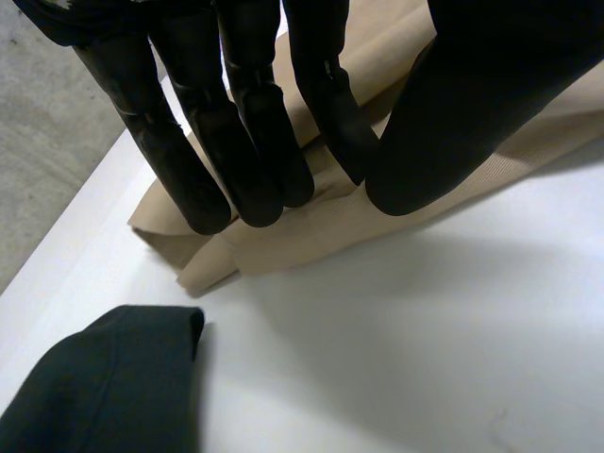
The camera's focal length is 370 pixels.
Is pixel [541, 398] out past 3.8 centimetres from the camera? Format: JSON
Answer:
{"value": true}
